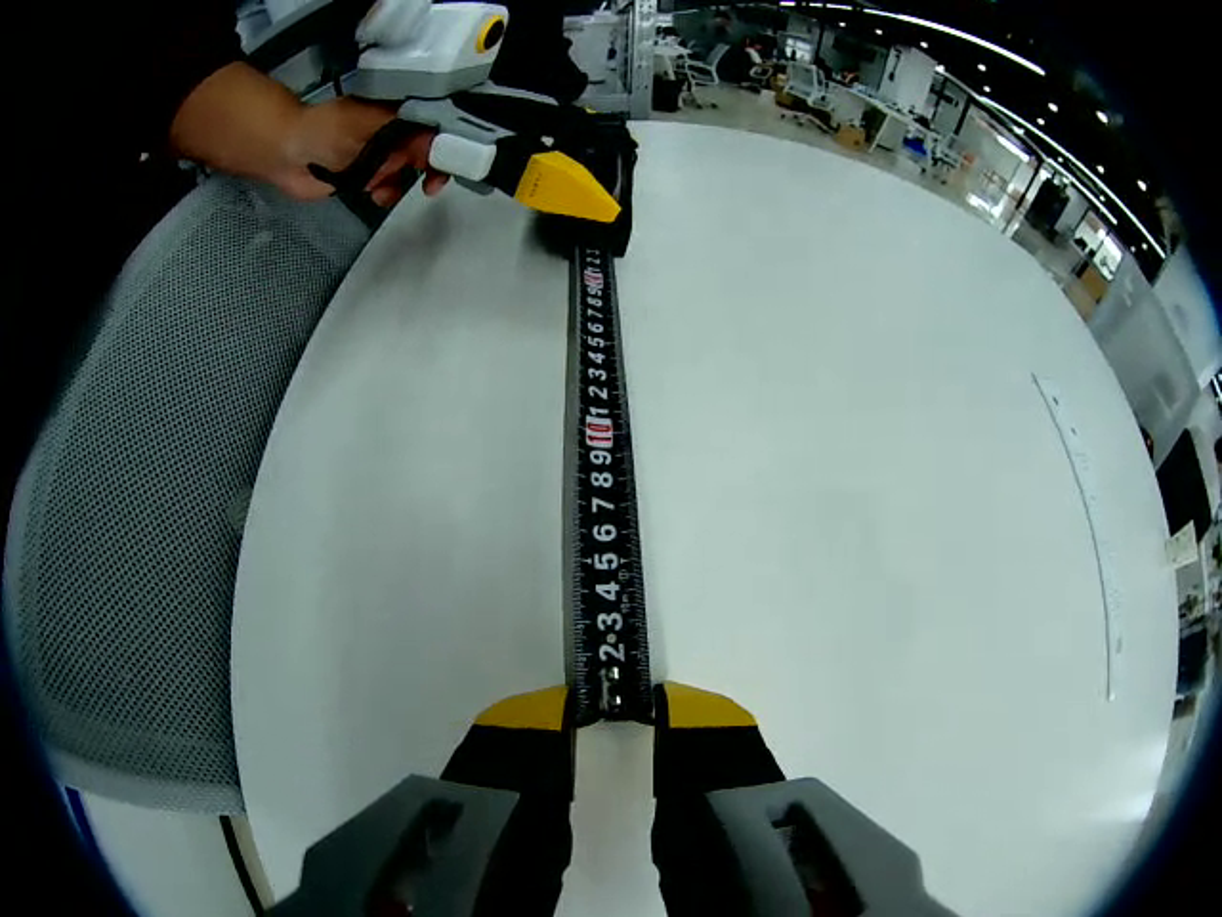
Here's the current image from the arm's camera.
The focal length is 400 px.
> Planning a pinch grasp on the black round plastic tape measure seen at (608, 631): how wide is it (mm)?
Approximately 21 millimetres.
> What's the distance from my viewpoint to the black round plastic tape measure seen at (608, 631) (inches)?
Approximately 4.4 inches.
